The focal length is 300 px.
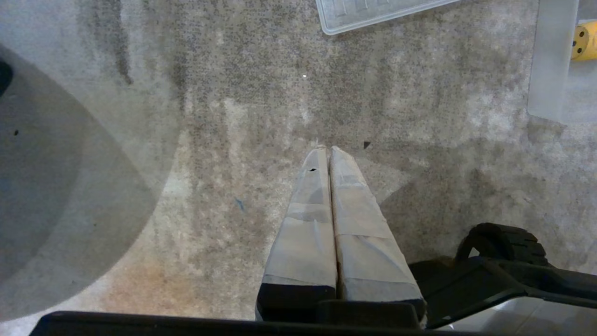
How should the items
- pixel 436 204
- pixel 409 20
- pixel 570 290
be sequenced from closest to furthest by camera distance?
1. pixel 570 290
2. pixel 409 20
3. pixel 436 204

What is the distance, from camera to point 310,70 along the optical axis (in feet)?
1.613

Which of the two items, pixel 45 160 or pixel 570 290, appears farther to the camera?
pixel 45 160

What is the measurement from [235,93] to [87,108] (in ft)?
0.865

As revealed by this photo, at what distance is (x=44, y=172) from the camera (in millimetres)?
551

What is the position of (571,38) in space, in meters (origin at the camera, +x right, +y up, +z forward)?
(0.381, 0.189, 0.418)

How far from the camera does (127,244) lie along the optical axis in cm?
58.1

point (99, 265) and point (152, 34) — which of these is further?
point (99, 265)

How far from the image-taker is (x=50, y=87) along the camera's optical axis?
1.680 ft

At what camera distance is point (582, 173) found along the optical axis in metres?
0.520

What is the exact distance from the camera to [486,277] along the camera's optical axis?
1.099ft

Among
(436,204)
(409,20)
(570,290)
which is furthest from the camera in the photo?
(436,204)

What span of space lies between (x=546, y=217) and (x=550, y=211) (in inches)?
0.48

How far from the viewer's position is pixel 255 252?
1.885 ft

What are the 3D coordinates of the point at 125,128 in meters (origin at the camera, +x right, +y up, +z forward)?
(-0.307, 0.078, 0.525)

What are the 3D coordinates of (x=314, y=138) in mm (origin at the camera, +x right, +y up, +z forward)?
(25, 59, 518)

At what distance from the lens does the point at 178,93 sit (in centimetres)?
50.7

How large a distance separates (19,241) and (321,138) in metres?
0.628

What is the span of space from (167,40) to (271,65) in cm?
17.5

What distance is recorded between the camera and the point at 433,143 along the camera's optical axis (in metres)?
0.515

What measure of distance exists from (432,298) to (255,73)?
0.417 metres

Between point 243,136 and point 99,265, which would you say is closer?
point 243,136

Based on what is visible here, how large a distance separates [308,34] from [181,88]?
22.9cm
